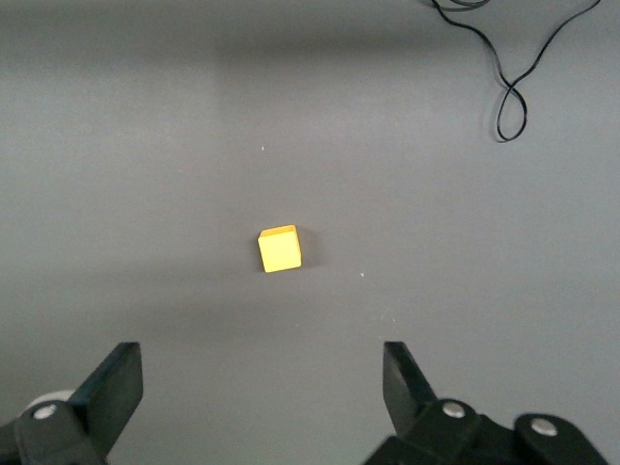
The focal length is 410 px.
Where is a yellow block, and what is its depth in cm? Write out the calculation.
Pixel: (280, 245)
Edges: (260, 252), (299, 244)
Apparent span = sqrt((299 - 260)**2 + (252 - 244)**2) = 40 px
Real span ~ 5.4 cm
Depth = focal length * real span / apparent span = 410 * 5.4 / 40 = 55.4 cm
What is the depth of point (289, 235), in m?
0.562
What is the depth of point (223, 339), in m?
0.640
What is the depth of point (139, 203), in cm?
61.3
